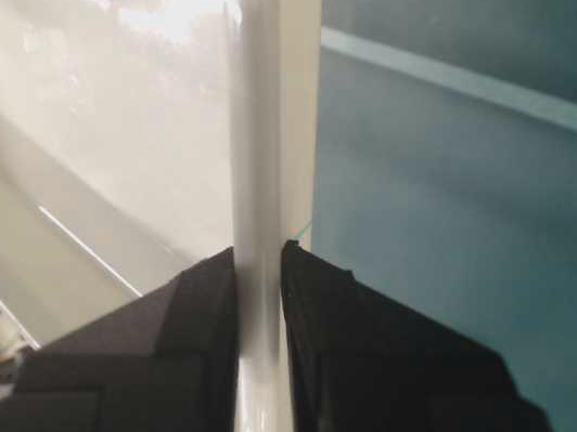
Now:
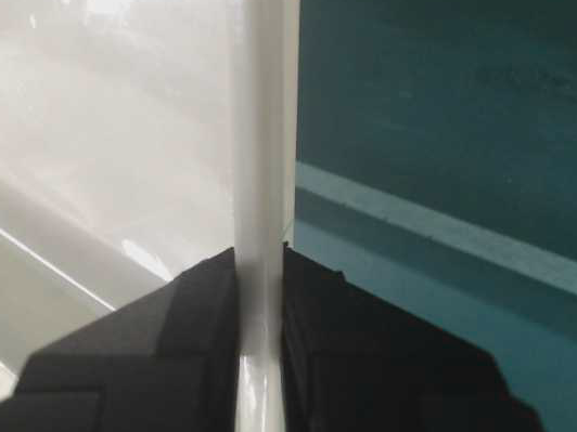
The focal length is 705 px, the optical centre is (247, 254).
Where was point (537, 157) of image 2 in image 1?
out of view
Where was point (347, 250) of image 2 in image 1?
out of view
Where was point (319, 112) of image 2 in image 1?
out of view
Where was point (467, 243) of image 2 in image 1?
out of view
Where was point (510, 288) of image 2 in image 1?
out of view
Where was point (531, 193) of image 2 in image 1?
out of view
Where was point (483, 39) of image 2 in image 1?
out of view
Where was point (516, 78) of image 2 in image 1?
out of view
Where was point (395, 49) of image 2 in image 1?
out of view
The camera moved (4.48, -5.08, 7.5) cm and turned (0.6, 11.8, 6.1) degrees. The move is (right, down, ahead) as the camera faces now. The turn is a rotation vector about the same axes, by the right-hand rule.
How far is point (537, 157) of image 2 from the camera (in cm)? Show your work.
Match in image 1: out of view, so can't triangulate
Depth ≈ 21.7 cm
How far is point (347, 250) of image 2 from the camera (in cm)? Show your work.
Match in image 1: out of view, so can't triangulate
Depth ≈ 28.2 cm
